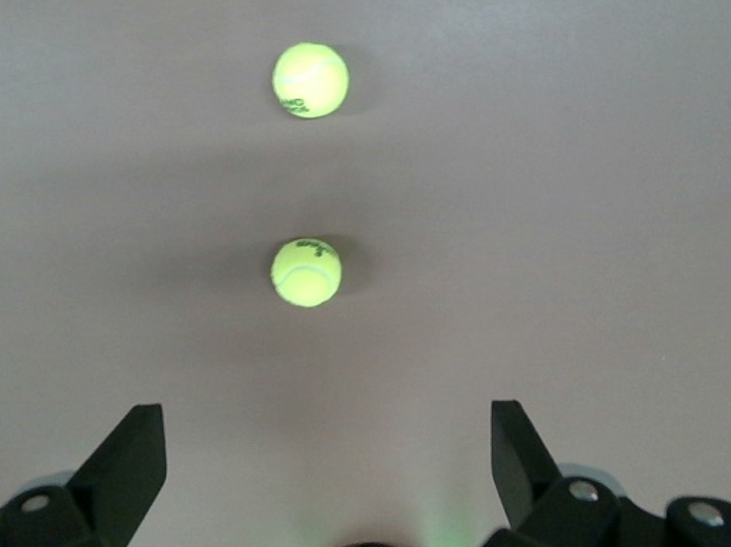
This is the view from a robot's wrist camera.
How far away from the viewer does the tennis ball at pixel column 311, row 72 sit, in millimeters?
482 millimeters.
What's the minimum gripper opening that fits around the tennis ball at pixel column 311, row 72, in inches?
2.7 inches.
